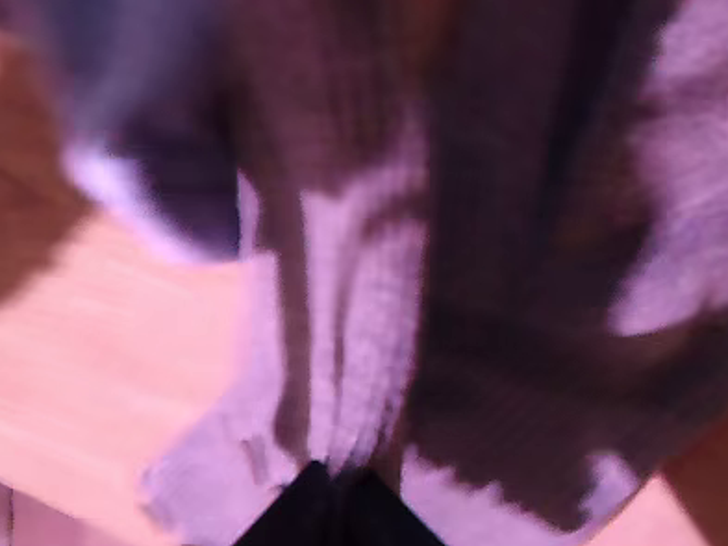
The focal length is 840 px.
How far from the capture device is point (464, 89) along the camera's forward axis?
0.170m

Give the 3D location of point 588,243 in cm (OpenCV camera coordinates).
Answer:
(4.2, -0.6, 16.2)

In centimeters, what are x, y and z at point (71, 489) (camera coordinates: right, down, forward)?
(-9.1, 6.8, 25.5)

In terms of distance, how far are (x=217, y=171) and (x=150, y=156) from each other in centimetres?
1.8

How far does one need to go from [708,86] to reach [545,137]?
29mm

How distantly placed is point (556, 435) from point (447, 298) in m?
0.035

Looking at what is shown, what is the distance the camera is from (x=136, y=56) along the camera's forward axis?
0.611 ft

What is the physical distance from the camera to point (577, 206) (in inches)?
6.35

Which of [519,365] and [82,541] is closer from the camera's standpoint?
[519,365]

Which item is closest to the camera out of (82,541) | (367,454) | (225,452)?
(367,454)

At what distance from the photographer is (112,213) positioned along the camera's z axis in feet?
0.769

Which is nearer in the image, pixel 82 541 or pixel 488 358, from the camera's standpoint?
pixel 488 358

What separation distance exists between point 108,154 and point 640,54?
0.100 metres

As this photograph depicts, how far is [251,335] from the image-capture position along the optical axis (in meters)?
0.210

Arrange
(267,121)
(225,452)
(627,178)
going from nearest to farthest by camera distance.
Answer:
1. (627,178)
2. (267,121)
3. (225,452)

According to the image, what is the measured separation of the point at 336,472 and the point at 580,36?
0.301 feet

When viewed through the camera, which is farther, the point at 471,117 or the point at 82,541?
the point at 82,541

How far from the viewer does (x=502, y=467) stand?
17.2 centimetres

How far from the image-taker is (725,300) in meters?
0.152

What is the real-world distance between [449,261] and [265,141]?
0.049 metres

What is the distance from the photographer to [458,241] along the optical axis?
0.172 metres

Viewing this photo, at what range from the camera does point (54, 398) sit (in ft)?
0.837

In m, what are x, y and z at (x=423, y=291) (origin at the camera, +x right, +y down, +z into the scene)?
(0.012, 0.004, 0.176)
